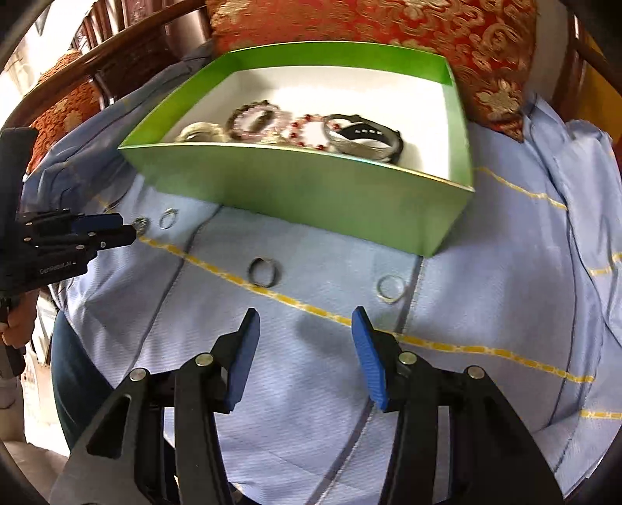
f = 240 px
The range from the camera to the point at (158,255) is 0.184 m.
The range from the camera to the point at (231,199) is 0.180 m.
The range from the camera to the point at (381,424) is 0.110 m.
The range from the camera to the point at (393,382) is 0.068 m.
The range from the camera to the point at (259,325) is 0.115 m.
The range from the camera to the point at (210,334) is 0.149 m.
